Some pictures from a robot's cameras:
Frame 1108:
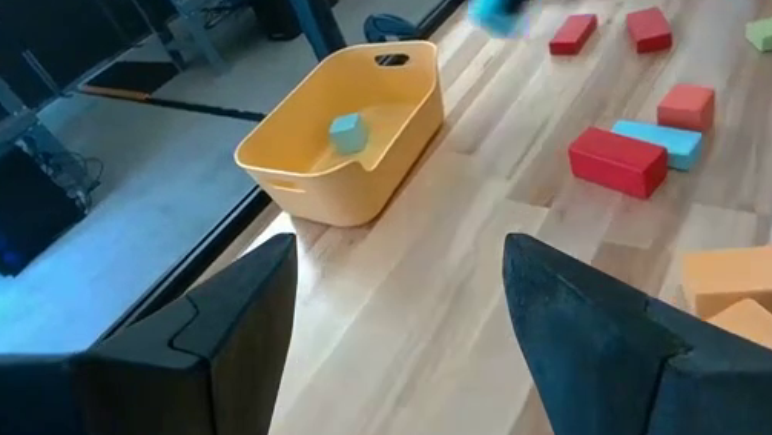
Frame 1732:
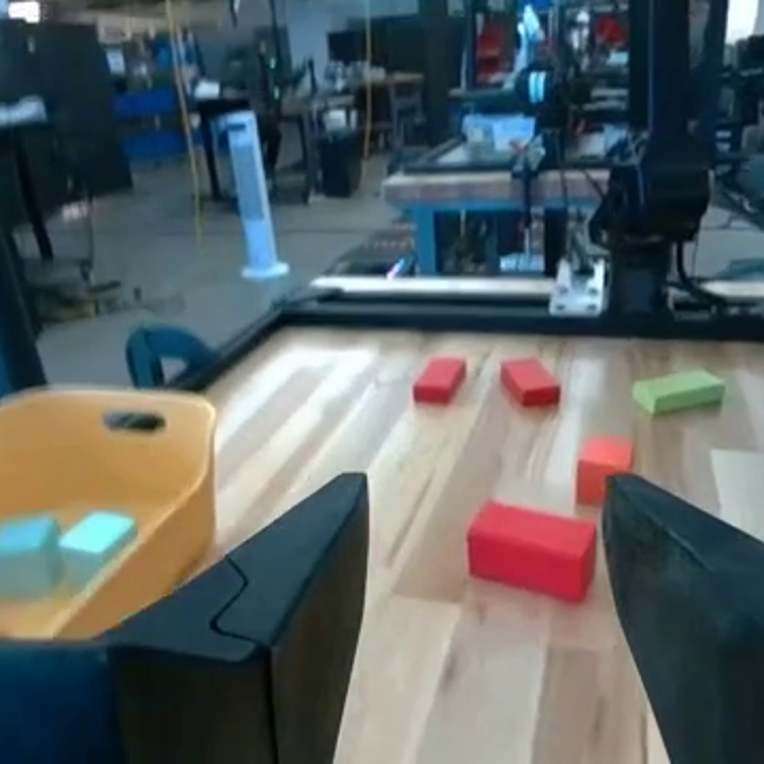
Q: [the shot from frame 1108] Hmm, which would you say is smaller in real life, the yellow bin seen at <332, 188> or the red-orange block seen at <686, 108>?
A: red-orange block
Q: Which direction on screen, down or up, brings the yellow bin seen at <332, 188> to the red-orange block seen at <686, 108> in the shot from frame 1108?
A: up
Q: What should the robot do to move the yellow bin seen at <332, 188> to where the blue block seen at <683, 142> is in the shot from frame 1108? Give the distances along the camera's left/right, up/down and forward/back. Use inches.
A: 10.1 right; 1.4 up; 2.0 back
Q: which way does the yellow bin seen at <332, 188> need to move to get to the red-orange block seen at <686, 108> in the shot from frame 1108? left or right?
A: right
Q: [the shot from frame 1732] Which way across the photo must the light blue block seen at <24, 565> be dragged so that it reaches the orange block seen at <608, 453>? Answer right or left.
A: right
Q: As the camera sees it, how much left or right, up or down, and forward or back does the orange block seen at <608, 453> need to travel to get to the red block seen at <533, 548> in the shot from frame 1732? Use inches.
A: 2.2 left; 1.6 down; 2.9 back
